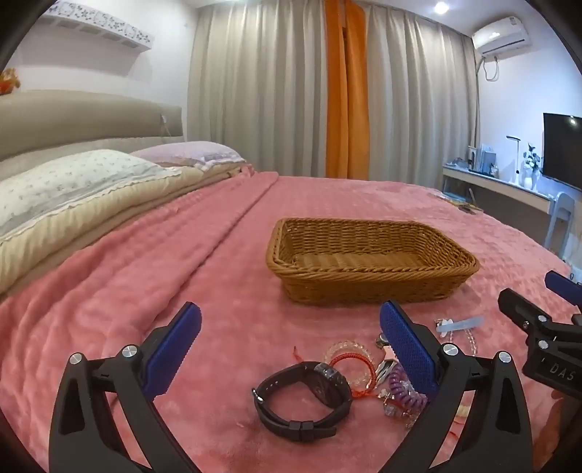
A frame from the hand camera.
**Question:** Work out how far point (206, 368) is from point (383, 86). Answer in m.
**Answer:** 2.365 m

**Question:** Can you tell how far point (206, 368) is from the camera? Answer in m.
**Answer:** Maybe 0.167 m.

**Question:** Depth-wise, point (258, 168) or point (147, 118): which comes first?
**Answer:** Point (147, 118), I think.

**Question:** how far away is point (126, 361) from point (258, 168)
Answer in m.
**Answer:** roughly 2.105 m

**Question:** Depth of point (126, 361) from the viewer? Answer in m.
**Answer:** That's 0.053 m.

